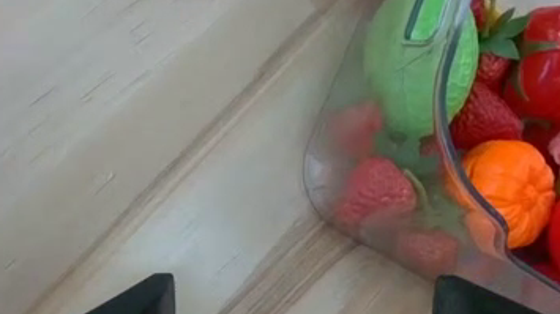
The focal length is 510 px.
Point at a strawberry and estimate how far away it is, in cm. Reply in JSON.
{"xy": [485, 122], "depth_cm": 23.6}
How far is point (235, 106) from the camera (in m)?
0.226
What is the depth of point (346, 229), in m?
0.235
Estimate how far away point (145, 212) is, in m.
0.207
